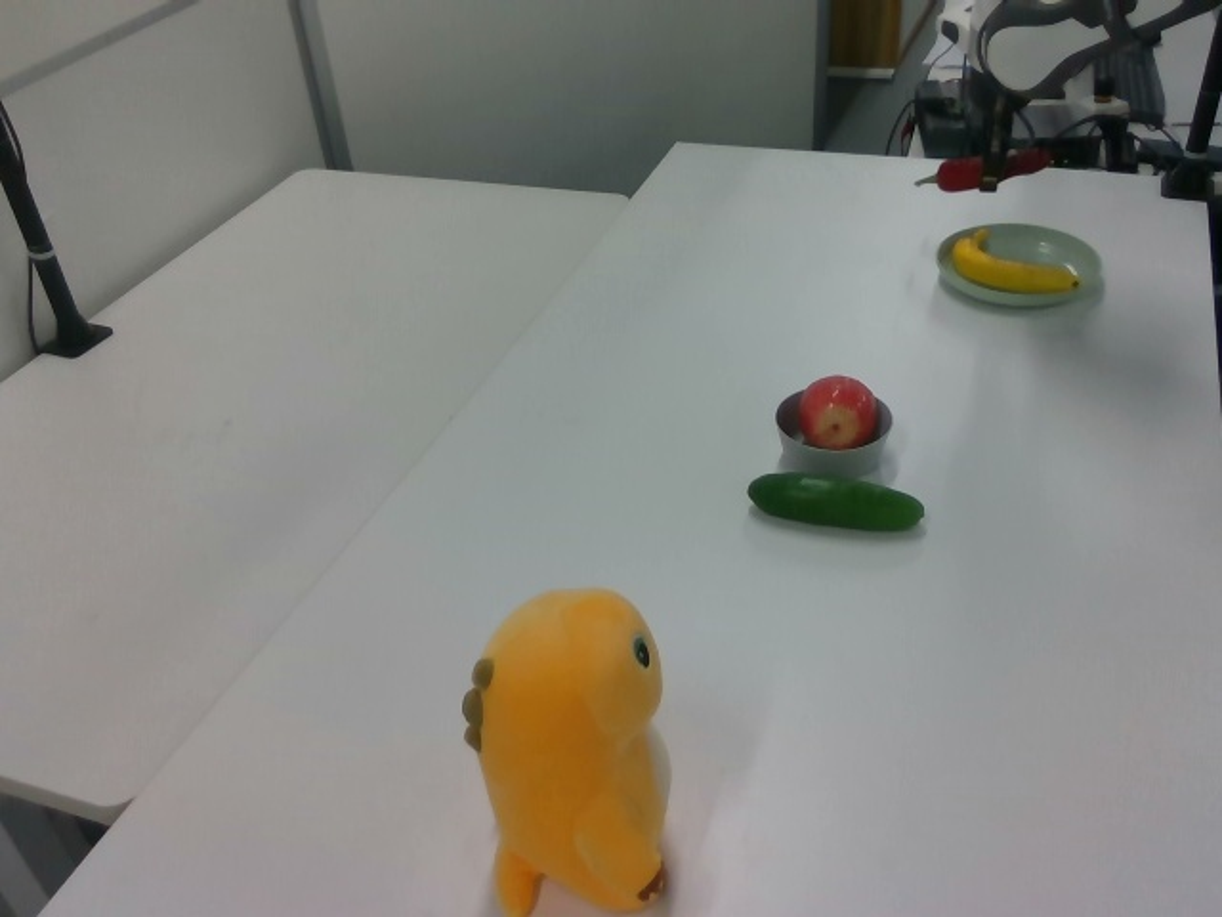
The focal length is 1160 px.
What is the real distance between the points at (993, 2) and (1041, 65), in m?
0.14
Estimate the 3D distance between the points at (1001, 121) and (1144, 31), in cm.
30.2
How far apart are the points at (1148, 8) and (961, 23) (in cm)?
30.4
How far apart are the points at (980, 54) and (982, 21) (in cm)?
3.9
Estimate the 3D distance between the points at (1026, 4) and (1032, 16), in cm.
2.5
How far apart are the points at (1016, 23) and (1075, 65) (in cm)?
7.1
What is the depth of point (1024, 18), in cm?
113.7
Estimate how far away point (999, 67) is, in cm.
117.6
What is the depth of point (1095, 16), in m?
1.08
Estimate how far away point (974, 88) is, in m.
1.35
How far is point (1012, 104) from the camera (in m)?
1.34
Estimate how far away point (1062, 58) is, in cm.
112.8
